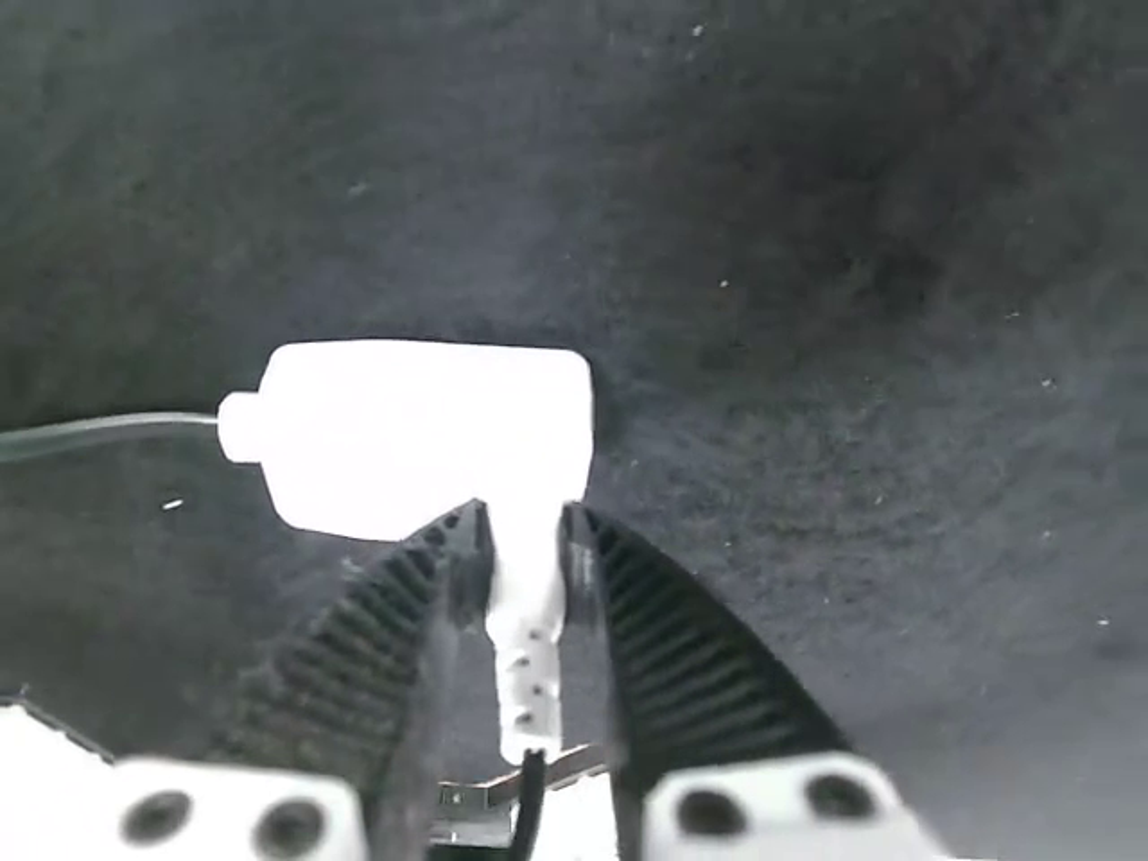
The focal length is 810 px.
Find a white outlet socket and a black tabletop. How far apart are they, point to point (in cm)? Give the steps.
White outlet socket: at (422, 433), depth ≈ 13.1 cm
Black tabletop: at (861, 269), depth ≈ 12.0 cm
Difference across the image ≈ 7.1 cm
Depth difference = 13.1 - 12.0 = 1.1 cm
Straight-line distance = √(difference across the image² + depth difference²) = √(7.1² + 1.1²) = 7.2 cm
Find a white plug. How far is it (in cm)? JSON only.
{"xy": [524, 628], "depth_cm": 12.1}
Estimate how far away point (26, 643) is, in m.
0.191
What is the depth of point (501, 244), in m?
0.115
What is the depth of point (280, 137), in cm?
10.3
